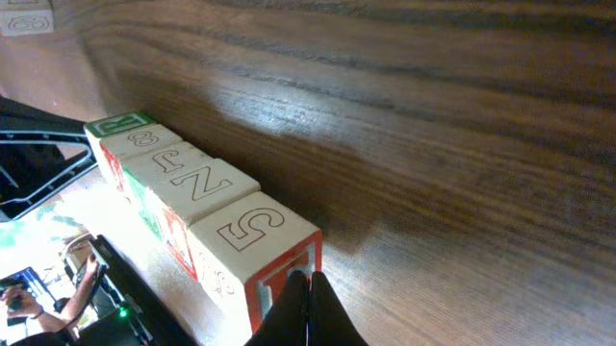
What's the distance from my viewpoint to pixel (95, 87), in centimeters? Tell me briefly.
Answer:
In this image, the depth of pixel (95, 87) is roughly 23.1 cm.
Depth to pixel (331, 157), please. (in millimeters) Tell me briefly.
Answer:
The distance from the camera to pixel (331, 157) is 94 mm.
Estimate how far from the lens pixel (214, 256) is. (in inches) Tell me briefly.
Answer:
In camera coordinates, pixel (214, 256) has a depth of 3.4 in.
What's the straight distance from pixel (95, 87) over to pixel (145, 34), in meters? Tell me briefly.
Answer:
Taking depth into account, pixel (95, 87) and pixel (145, 34) are 0.119 m apart.
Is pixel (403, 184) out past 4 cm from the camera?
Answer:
Yes.
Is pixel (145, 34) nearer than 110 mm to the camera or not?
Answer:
No.
